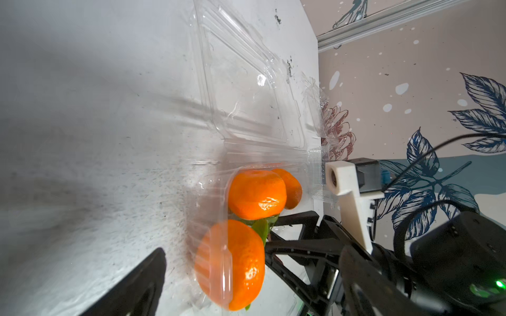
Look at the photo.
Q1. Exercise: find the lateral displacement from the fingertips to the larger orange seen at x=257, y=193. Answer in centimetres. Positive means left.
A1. -0.5

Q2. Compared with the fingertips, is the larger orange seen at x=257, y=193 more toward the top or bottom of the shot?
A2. top

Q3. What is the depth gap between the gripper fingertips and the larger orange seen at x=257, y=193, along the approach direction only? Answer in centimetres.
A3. 7.1

